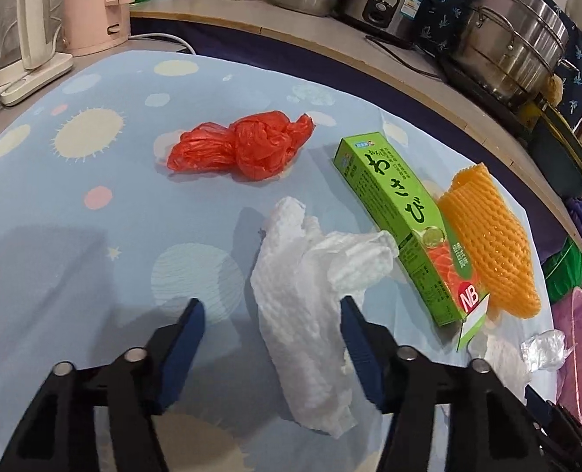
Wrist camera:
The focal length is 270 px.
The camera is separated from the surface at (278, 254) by 12.1 cm.
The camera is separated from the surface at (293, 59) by 36.7 cm.
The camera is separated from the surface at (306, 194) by 18.1 cm.
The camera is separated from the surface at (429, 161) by 25.4 cm.
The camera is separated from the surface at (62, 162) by 13.7 cm.
